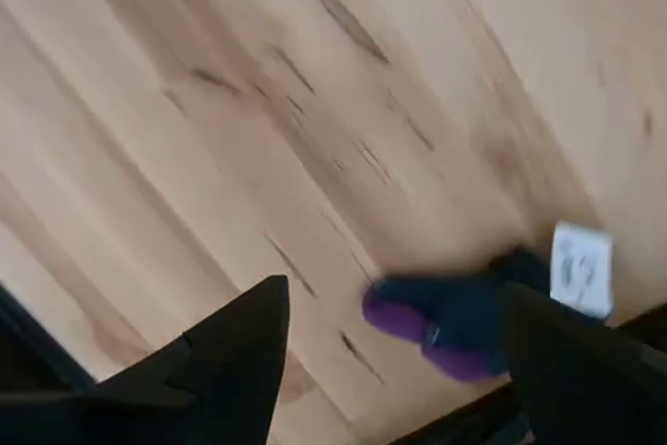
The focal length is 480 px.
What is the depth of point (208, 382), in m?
0.060
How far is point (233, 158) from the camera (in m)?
0.294
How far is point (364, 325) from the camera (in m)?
0.325
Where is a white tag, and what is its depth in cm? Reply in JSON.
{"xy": [581, 249], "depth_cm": 27.7}
